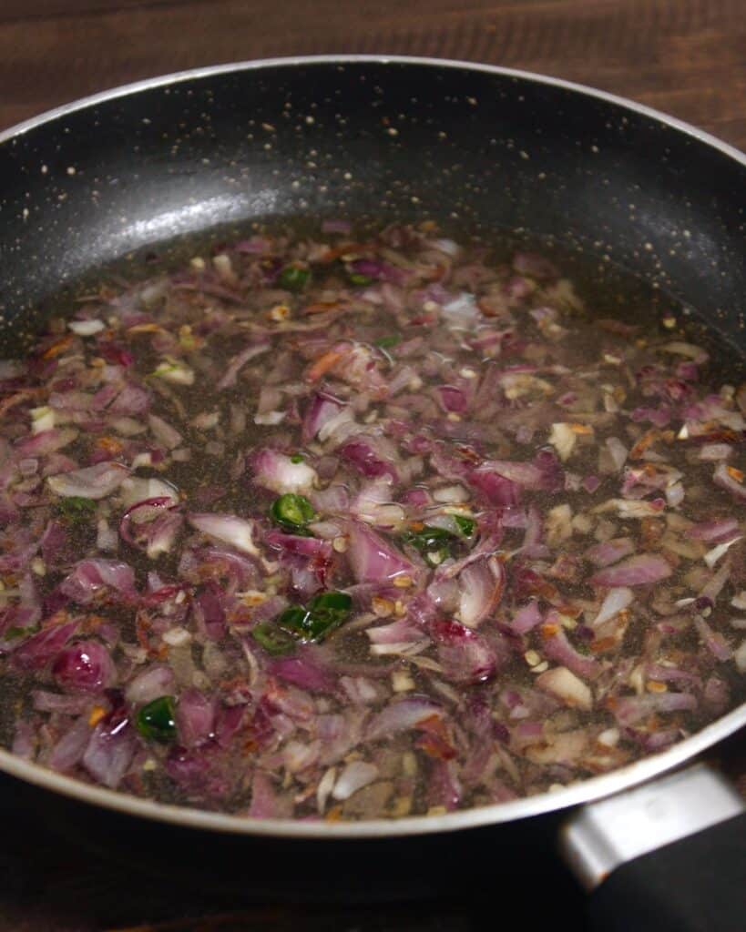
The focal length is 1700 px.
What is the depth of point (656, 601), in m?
0.497
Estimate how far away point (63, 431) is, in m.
0.545
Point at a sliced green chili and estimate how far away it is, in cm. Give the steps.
Location: (317, 616)
Edges: (283, 629), (352, 602)
Span in pixels = √((352 - 283)² + (629 - 602)²) = 74 px
Real span ≈ 2.1 cm
Distance from the camera = focal length · real span / span in pixels = 1700 · 2.1 / 74 = 48.2 cm
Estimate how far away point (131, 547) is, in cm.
51.1
